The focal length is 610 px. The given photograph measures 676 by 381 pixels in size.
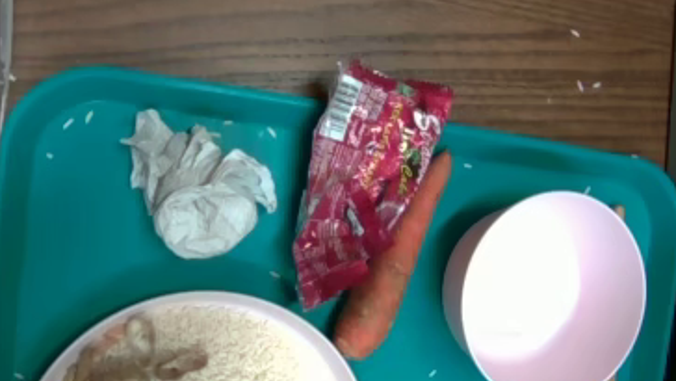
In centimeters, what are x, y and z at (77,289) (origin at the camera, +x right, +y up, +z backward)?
(-13.5, -5.1, -30.4)

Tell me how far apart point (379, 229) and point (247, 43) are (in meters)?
0.125

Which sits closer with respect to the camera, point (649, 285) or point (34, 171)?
point (34, 171)

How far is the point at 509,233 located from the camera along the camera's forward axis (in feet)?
1.198

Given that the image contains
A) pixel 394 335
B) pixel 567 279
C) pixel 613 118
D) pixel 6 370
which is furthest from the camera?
pixel 613 118

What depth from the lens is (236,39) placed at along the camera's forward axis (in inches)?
13.17

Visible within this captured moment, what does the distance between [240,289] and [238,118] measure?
0.093m

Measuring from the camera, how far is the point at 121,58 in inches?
12.45

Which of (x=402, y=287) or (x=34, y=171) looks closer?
(x=34, y=171)

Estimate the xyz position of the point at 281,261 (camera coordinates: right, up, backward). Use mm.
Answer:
(-32, -40, -335)

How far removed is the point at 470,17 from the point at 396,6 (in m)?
0.048

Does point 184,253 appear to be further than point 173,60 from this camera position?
No

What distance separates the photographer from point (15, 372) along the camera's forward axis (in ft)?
0.963

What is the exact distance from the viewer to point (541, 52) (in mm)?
392

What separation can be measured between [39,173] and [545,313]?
12.06 inches

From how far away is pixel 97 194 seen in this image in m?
0.308

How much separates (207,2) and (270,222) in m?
0.123

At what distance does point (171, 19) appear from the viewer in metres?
0.324

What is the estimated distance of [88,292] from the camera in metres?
0.305

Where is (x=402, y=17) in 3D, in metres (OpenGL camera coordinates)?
(0.037, 0.100, -0.364)

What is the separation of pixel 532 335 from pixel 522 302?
2.2 centimetres

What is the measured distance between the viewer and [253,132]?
0.332 metres

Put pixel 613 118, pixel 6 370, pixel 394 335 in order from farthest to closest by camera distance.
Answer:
pixel 613 118 → pixel 394 335 → pixel 6 370
